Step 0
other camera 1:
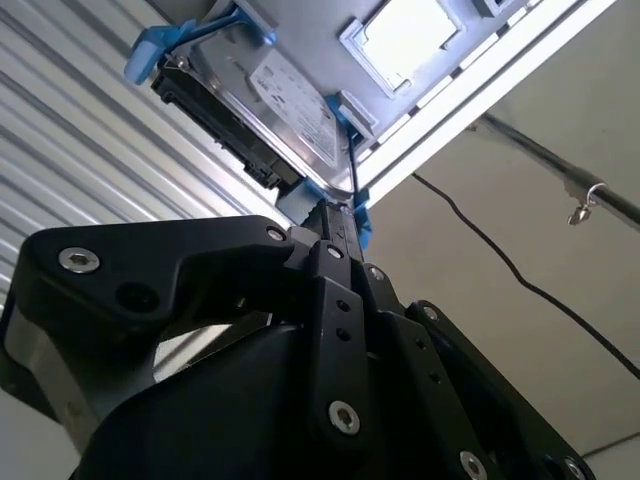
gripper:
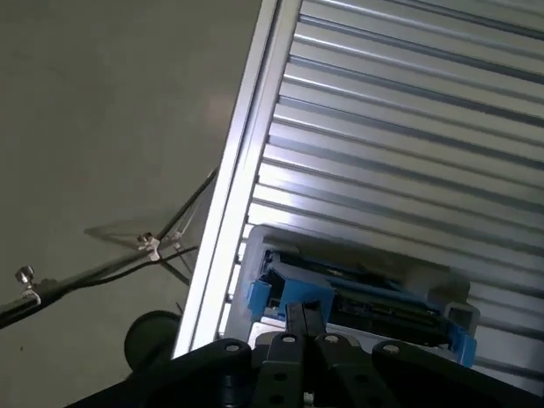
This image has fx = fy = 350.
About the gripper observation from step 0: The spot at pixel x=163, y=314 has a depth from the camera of 1117 mm.
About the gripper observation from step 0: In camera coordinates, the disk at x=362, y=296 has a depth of 192 mm.
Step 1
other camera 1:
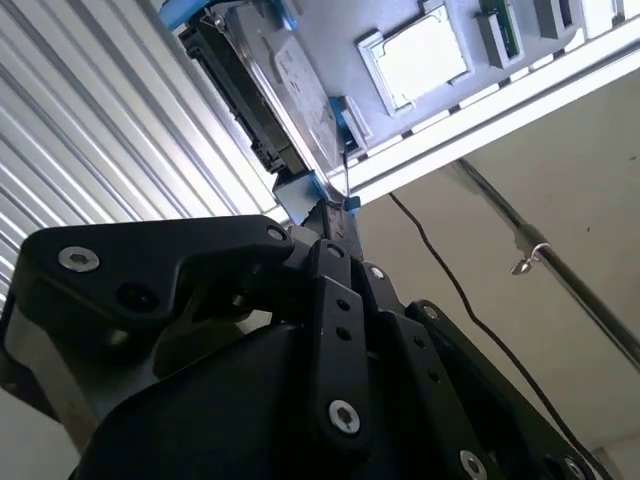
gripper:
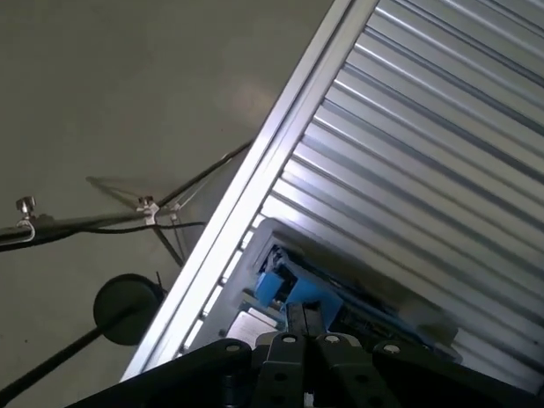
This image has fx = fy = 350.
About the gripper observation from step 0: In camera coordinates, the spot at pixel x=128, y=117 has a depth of 1147 mm.
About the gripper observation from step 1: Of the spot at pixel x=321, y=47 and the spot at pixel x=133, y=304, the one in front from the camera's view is the spot at pixel x=321, y=47.
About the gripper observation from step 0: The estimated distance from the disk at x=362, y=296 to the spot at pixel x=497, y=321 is 228 mm.
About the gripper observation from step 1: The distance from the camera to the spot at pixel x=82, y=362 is 1136 mm.
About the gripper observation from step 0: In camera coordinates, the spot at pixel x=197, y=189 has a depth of 1133 mm.
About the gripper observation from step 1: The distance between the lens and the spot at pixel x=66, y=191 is 1146 mm.
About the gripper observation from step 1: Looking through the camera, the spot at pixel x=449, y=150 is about 335 mm away.
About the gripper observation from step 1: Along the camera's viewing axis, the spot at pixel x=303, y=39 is 1145 mm out.
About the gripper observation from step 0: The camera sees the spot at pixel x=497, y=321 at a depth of 332 mm.
